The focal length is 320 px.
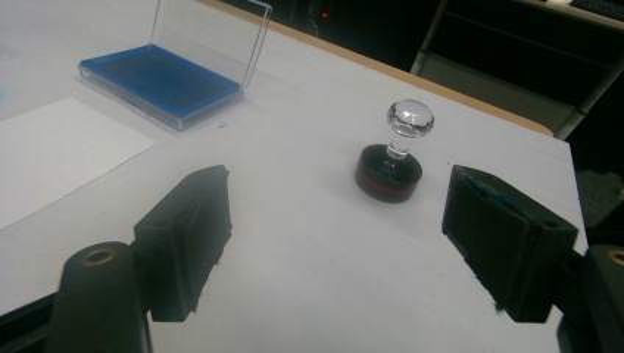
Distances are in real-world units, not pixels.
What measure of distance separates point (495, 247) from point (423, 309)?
0.14 meters

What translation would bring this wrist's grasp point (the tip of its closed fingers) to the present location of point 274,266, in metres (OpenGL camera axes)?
(-0.032, -0.050, -0.086)

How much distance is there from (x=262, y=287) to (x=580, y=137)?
6.128ft

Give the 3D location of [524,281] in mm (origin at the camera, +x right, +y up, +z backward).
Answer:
(48, -24, -71)

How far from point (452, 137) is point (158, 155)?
308mm

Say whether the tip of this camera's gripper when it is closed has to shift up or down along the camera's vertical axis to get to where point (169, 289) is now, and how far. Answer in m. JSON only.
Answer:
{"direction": "down", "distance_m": 0.018}

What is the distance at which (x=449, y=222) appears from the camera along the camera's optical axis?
95 mm

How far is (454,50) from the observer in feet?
5.07

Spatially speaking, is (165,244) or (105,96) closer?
(165,244)

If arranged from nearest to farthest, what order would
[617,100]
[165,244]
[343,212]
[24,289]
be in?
[165,244], [24,289], [343,212], [617,100]

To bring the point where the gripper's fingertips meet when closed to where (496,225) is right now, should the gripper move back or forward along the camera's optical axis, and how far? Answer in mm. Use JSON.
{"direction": "back", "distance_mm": 35}

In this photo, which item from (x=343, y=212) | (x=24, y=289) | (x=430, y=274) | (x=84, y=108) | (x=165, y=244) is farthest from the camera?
(x=84, y=108)

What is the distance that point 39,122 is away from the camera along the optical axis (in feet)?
0.84

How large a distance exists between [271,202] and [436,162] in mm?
180

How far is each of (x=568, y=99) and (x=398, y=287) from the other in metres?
1.66

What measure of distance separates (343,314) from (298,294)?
28 millimetres

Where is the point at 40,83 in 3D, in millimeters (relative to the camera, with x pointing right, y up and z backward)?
(-253, 87, -297)

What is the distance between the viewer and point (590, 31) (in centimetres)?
124.7

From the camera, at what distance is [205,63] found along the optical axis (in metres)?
0.37

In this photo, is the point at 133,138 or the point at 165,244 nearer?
the point at 165,244

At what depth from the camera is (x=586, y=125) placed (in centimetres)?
146.4

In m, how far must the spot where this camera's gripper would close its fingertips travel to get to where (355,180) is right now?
0.17

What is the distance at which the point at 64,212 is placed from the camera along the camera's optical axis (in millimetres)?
199

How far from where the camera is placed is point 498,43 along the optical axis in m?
1.43

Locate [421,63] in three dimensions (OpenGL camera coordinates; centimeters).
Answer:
(57.1, 58.3, -165.2)

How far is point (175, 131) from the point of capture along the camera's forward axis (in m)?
0.28

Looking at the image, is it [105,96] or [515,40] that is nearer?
[105,96]
